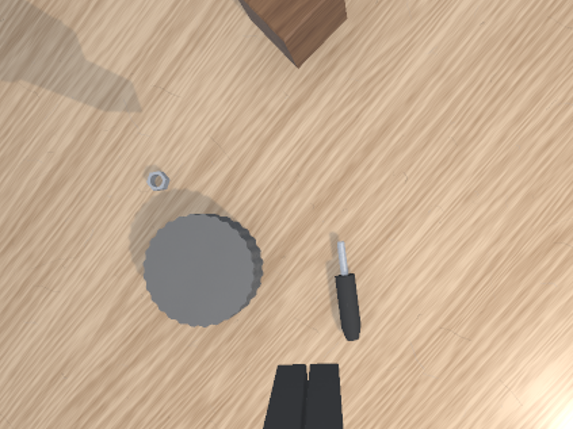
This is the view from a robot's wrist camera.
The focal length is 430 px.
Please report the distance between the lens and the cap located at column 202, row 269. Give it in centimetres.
22.6 centimetres
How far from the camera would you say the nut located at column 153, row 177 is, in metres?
0.249 metres
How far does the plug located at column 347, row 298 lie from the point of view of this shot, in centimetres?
21.8 centimetres
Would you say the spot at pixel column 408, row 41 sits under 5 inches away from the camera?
No
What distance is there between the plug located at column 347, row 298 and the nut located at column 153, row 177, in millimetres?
124 millimetres
